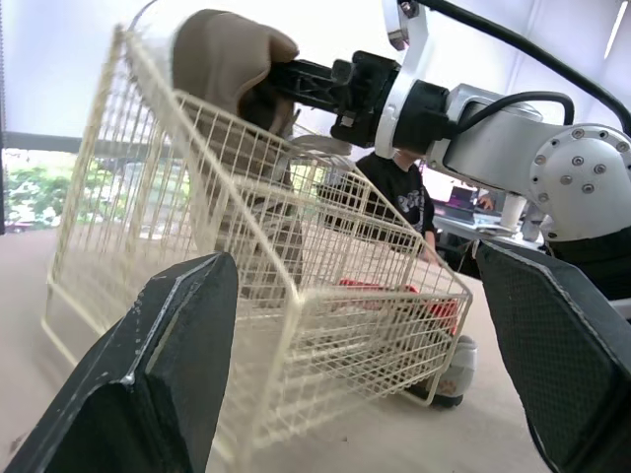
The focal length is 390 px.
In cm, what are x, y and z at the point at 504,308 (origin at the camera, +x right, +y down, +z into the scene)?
(4.0, 1.6, 8.4)

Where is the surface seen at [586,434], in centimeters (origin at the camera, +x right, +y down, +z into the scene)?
(4.2, 3.2, 6.1)

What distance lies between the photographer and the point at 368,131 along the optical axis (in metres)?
0.252

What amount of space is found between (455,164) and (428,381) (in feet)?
0.655

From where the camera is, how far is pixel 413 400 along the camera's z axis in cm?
34.7

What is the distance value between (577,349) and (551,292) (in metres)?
0.011

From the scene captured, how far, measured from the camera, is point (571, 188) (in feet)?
0.709

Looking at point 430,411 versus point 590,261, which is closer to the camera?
point 590,261

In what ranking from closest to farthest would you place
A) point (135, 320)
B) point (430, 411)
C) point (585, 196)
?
point (135, 320) < point (585, 196) < point (430, 411)

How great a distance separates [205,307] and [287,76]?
220 mm

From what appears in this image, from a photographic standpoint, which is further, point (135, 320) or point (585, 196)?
point (585, 196)

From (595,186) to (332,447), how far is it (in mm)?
234

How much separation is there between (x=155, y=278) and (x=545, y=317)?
0.238 feet

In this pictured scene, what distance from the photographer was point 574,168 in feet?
0.699

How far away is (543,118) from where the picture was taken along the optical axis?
256mm

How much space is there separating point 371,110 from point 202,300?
0.203 m

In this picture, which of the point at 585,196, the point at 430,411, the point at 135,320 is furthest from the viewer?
the point at 430,411

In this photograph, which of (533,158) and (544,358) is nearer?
(544,358)

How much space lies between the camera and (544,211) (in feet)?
0.756

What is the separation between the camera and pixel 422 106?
240mm

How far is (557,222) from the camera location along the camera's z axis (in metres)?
0.228

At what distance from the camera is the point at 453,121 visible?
0.240 m

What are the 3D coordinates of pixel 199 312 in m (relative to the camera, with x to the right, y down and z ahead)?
(-0.022, 0.014, 0.070)
